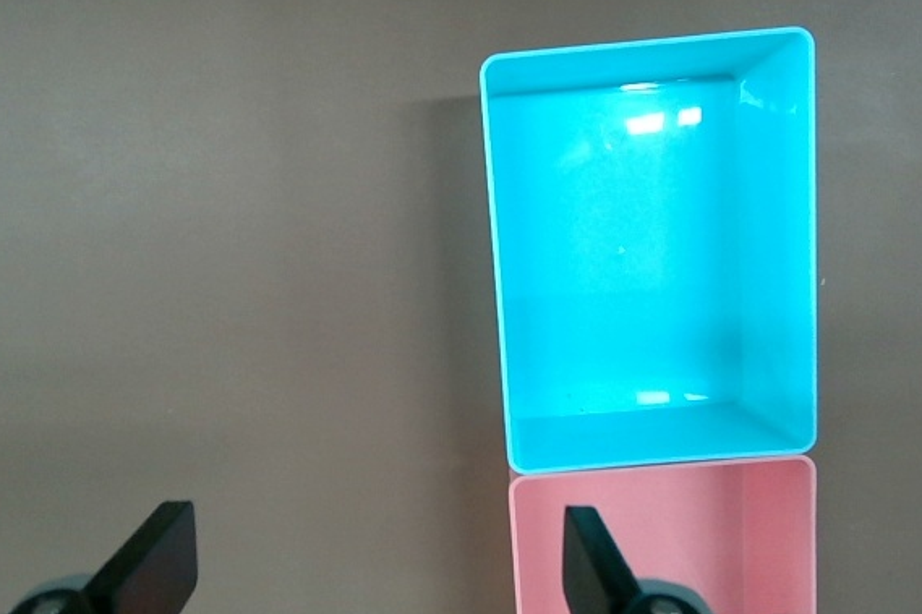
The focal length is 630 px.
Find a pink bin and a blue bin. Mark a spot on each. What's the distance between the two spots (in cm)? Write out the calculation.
Pink bin: at (720, 528), depth ≈ 59.6 cm
Blue bin: at (652, 164), depth ≈ 56.0 cm
Gap across the image ≈ 35.0 cm
Depth gap = 59.6 - 56.0 = 3.6 cm
Straight-line distance = √(gap across the image² + depth gap²) = √(35.0² + 3.6²) = 35.2 cm
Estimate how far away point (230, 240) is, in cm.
57.7
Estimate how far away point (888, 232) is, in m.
0.56
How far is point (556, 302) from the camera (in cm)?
57.7
